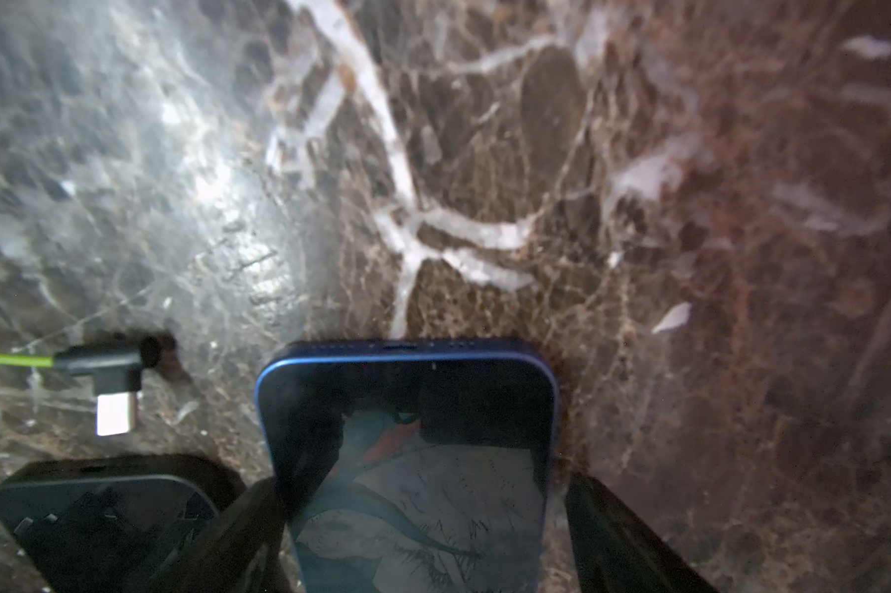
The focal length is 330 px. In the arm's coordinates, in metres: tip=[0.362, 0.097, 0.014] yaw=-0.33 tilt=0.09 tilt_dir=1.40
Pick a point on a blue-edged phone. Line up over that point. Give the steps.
Blue-edged phone: at (405, 407)
Spot straight below the gripper: (424, 495)
Error right in the image ≈ -0.005 m
Error up in the image ≈ 0.032 m
Image right, in the arm's axes = (cos(yaw), sin(yaw)) = (cos(-0.33), sin(-0.33)) = (0.946, -0.324)
Image up, in the arm's axes = (-sin(yaw), cos(yaw)) = (0.324, 0.946)
Move = error right * image right + error up * image up = -0.005 * (0.946, -0.324) + 0.032 * (0.324, 0.946) = (0.006, 0.032) m
Target = tip + move = (0.362, 0.097) + (0.006, 0.032) = (0.368, 0.129) m
Distance to move = sqrt(0.006^2 + 0.032^2) = 0.033 m
Already lined up (within 0.02 m)? 0.033 >= 0.02, so no
